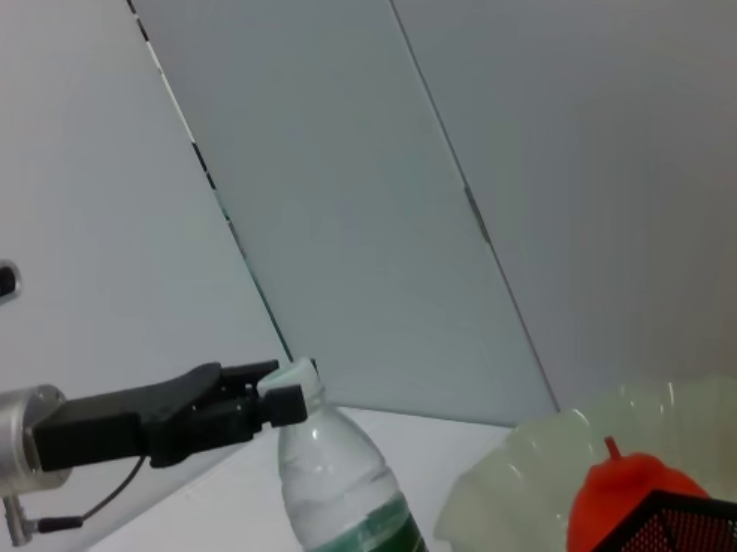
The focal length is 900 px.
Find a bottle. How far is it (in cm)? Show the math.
Location: (344, 503)
Edges: (283, 491), (376, 449)
Size in pixels = √((376 - 283)² + (491 - 449)²) = 102 px
Real size ≈ 5.3 cm
Depth = focal length · real size / size in pixels = 900 · 5.3 / 102 = 46.8 cm
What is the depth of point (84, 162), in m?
0.932
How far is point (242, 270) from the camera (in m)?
1.015
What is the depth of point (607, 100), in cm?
54.9
